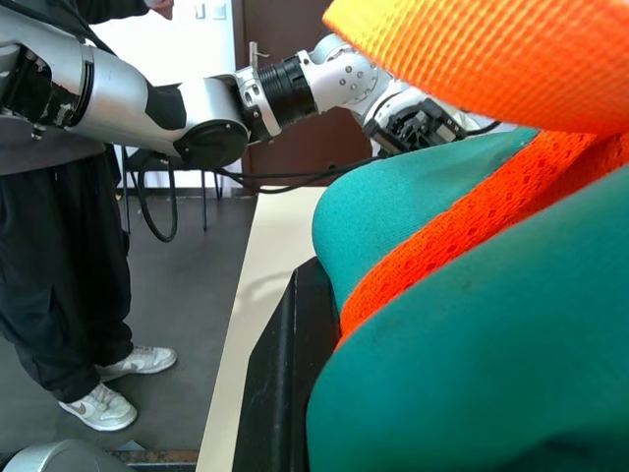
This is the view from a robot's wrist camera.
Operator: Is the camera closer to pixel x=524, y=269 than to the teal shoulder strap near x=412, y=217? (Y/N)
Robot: Y.
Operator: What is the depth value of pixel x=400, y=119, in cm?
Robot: 31.3
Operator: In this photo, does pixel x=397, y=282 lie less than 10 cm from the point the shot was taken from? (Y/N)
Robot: Y.
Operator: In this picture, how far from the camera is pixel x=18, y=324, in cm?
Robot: 82.1
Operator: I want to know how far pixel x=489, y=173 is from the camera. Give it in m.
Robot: 0.068
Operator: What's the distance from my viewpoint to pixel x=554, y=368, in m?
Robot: 0.046
